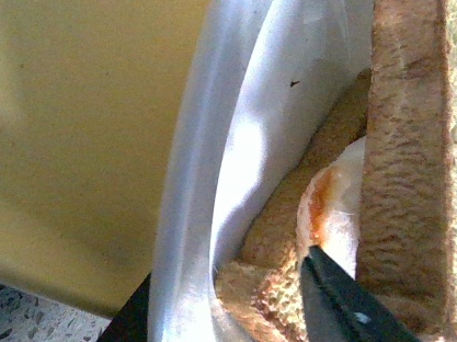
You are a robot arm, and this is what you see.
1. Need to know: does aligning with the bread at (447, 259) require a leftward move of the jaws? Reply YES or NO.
NO.
